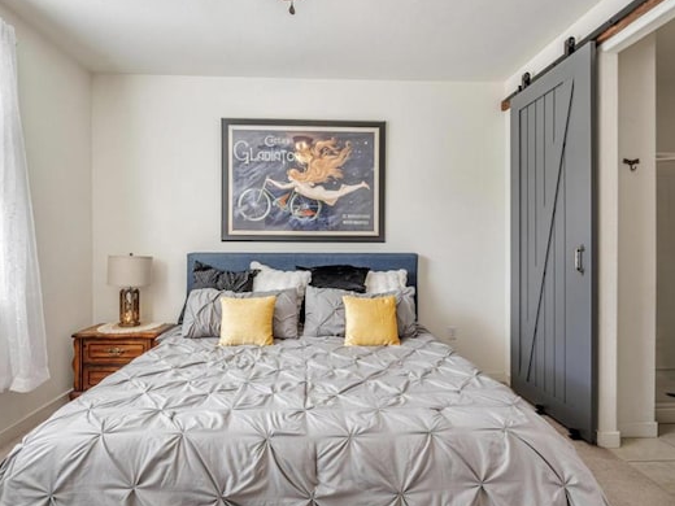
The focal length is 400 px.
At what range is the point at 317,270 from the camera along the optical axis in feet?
10.6

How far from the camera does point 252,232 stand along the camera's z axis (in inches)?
137

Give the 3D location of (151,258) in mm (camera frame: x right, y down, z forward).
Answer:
(-1512, 47, 3236)

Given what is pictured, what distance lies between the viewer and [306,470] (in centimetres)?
139

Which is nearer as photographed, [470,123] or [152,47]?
[152,47]

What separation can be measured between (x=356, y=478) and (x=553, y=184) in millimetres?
2401

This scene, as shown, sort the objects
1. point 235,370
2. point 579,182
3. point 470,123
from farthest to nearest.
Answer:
point 470,123, point 579,182, point 235,370

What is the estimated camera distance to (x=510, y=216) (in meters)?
3.56

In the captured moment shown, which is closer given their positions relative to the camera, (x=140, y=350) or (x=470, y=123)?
(x=140, y=350)

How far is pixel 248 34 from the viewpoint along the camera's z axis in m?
2.74

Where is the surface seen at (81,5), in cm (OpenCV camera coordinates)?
(-155, -150, 239)

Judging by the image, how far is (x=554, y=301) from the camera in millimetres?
2862

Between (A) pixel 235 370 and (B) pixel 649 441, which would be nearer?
(A) pixel 235 370

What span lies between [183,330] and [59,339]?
1.01m

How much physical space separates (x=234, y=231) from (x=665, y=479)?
10.6 ft

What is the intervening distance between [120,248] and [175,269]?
1.65 feet

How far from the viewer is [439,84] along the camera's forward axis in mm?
3585

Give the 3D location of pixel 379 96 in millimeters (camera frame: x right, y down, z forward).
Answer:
(365, -1374, 3546)

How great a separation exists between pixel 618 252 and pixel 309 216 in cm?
224

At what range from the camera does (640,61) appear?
264 centimetres

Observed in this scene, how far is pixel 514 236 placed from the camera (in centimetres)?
346

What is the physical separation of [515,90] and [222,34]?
2.39 metres

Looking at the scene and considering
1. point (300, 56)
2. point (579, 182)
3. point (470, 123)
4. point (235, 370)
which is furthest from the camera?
point (470, 123)
